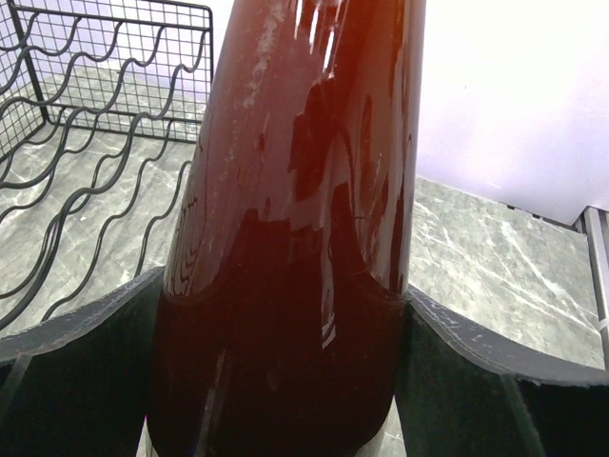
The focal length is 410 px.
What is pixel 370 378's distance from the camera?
4.04 inches

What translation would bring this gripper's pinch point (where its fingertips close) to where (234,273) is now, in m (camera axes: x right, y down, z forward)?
(-0.006, -0.008, -0.057)

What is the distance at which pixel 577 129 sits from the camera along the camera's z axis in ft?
1.471

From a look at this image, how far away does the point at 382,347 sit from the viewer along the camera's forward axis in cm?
10.4

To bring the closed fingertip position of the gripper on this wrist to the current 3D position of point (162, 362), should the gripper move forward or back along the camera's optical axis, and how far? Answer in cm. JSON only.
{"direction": "back", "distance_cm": 4.7}

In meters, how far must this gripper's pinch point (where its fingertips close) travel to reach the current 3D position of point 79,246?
0.252

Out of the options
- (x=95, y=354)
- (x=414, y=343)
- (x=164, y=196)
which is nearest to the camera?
(x=95, y=354)

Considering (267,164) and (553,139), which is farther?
(553,139)

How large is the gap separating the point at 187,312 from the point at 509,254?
38.1cm

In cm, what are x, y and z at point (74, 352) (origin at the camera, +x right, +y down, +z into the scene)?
(-4.5, 2.4, 7.9)

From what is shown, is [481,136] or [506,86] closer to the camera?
[506,86]

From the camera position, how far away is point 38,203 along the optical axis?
1.187 feet

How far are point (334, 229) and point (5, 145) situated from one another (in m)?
0.465

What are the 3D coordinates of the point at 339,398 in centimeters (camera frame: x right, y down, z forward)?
(0.8, 4.1, 9.9)

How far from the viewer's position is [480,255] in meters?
0.395

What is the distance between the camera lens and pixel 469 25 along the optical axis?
1.430 ft

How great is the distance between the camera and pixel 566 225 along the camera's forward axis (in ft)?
1.609

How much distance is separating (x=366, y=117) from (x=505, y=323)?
0.300 meters

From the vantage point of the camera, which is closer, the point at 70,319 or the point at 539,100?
the point at 70,319

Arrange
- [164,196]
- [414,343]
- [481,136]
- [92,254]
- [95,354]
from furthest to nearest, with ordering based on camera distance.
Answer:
[481,136], [164,196], [92,254], [414,343], [95,354]

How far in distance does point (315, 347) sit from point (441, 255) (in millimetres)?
318

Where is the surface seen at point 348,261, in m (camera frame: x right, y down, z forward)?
(0.010, 0.008, 0.095)

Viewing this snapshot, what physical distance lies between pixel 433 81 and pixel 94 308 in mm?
468

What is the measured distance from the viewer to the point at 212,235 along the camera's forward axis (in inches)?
3.68

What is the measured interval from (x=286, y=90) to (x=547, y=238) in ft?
1.409

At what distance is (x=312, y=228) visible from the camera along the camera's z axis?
92mm

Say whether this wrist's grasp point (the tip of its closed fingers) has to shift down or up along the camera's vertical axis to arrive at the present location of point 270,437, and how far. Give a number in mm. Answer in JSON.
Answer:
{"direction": "down", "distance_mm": 31}
